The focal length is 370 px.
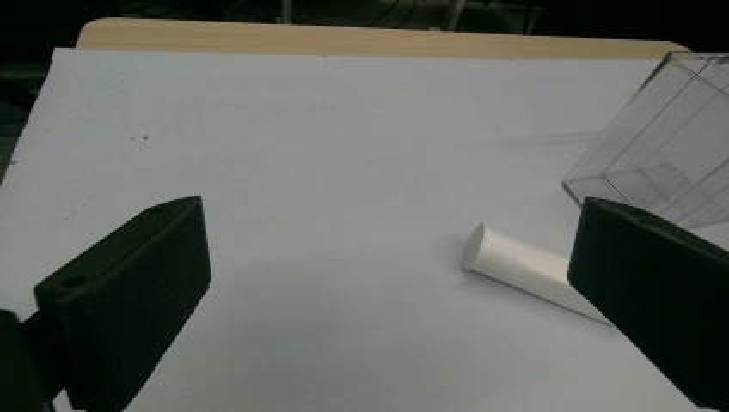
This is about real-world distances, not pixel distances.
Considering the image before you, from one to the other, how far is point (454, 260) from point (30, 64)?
5.185 ft

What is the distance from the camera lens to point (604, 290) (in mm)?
84

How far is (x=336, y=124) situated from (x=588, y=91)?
0.274m

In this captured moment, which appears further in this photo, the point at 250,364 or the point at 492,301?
the point at 492,301

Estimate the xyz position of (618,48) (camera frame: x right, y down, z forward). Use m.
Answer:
(0.349, -0.217, 0.509)

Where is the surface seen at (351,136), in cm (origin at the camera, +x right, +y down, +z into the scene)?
(-0.9, -5.0, 26.8)

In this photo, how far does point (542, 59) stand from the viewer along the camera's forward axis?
1.464 ft

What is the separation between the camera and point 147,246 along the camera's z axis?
0.069m

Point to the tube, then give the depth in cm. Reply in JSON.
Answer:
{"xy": [520, 263], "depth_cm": 19.4}

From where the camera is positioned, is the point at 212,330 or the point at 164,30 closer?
the point at 212,330

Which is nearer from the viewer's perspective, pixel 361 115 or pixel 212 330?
pixel 212 330

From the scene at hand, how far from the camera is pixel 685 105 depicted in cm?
19.1

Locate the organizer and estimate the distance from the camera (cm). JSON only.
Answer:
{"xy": [667, 146], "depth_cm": 20.3}

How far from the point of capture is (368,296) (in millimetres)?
190

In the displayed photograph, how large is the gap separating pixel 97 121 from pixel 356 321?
0.205 meters

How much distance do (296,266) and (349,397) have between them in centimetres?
6.8

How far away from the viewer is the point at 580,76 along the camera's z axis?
394 mm

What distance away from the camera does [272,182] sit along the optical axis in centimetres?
22.7

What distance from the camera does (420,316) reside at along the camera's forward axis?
0.187 meters
